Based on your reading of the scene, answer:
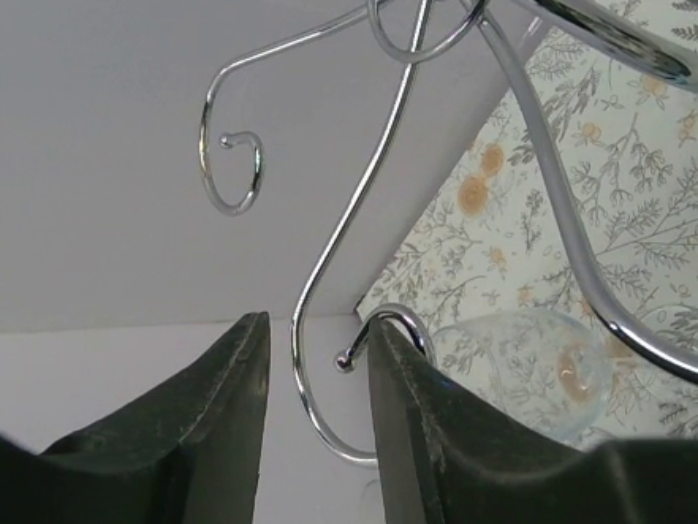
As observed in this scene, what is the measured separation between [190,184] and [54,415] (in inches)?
9.88

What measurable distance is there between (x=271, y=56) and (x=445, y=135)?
0.203 m

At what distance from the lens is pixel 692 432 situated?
0.421 meters

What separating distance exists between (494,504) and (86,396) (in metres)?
0.611

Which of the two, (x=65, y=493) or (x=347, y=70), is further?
(x=347, y=70)

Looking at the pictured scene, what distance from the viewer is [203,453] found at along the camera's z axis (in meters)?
0.070

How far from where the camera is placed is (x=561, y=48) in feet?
1.679

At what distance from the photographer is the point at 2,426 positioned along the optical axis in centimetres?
53.8

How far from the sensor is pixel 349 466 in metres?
0.661

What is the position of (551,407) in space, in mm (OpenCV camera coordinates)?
(168, 120, 521)

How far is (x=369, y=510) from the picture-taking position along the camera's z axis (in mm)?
639

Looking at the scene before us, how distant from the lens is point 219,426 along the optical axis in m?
0.081

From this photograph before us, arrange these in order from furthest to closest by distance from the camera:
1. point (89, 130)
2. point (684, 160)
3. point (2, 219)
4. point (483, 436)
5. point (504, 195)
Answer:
point (504, 195)
point (2, 219)
point (89, 130)
point (684, 160)
point (483, 436)

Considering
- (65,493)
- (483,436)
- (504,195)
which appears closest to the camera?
(65,493)

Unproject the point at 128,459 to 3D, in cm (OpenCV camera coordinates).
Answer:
(-2.3, 2.1, 6.4)

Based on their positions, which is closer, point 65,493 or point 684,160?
point 65,493

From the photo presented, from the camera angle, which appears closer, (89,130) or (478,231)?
(89,130)

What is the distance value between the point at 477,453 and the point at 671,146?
430mm

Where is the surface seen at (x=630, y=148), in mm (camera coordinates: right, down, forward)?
(206, -83, 458)

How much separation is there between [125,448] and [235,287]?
1.995 feet

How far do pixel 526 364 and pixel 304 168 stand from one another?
0.863 feet

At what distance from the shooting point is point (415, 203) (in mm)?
662

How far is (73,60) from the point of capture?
1.372ft
